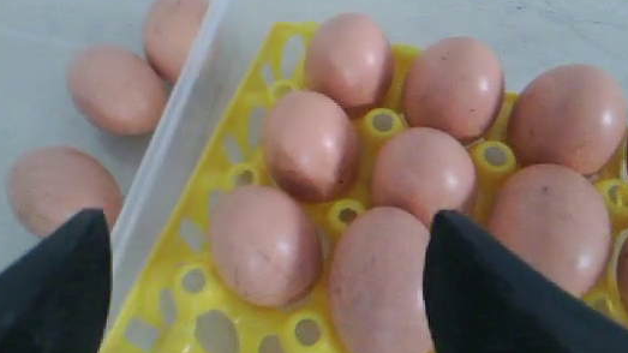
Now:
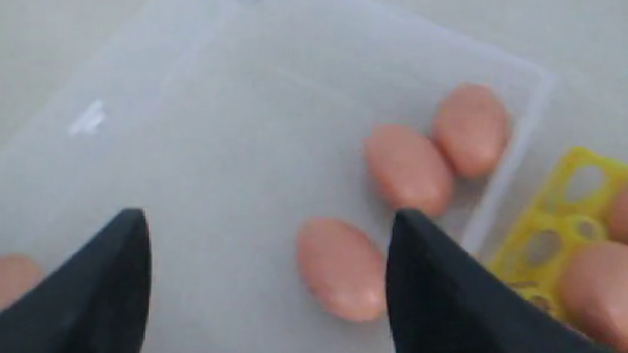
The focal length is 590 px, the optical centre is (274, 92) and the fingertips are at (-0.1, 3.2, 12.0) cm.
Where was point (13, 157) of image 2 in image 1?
out of view
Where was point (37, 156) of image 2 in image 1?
out of view
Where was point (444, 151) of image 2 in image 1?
[151, 61]
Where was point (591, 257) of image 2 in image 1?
[276, 114]
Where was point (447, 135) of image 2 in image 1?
[150, 44]
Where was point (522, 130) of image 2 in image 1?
[211, 16]
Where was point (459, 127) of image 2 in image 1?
[157, 32]
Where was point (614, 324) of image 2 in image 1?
[307, 171]
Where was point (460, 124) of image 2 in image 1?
[158, 28]
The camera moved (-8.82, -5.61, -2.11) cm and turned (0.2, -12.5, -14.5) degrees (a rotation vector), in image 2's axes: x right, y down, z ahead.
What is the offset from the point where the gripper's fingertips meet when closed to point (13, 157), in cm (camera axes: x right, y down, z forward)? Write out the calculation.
In image 1: out of view, so can't triangulate
Depth ≈ 33.0 cm
Right of the camera ≈ -14.4 cm
Down from the camera ≈ 3.6 cm
Offset = (right, down, depth) - fingertips = (-14.4, 3.6, 33.0) - (-0.1, 3.2, 12.0) = (-14.3, 0.4, 21.0) cm
Is that point where the fingertips would close? no
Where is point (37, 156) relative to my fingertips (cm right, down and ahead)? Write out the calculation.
In image 1: out of view, so can't triangulate
Depth ≈ 34.7 cm
Right of the camera = (x - centre x) · depth / focal length = (37 - 274) · 34.7 / 590 = -13.9 cm
Down from the camera = (y - centre y) · depth / focal length = (156 - 92) · 34.7 / 590 = 3.8 cm
Offset = (right, down, depth) - fingertips = (-13.9, 3.8, 34.7) - (-0.1, 3.2, 12.0) = (-13.8, 0.6, 22.7) cm
Is that point where the fingertips would close? no
